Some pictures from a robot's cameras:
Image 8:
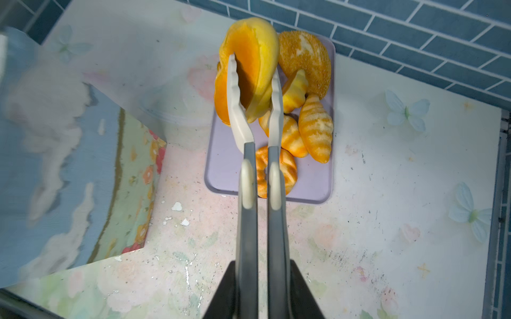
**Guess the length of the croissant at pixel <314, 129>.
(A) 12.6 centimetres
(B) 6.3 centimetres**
(A)

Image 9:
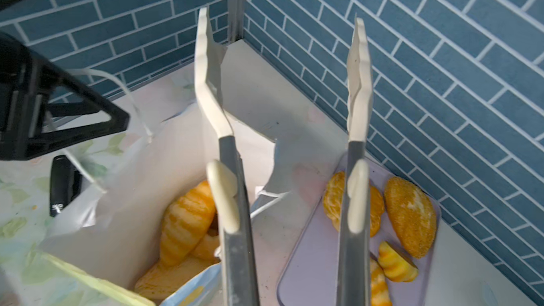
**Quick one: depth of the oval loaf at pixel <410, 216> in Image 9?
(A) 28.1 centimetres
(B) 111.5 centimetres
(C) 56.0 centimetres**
(C)

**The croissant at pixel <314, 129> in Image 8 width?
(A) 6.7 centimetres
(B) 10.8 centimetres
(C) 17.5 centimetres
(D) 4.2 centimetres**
(A)

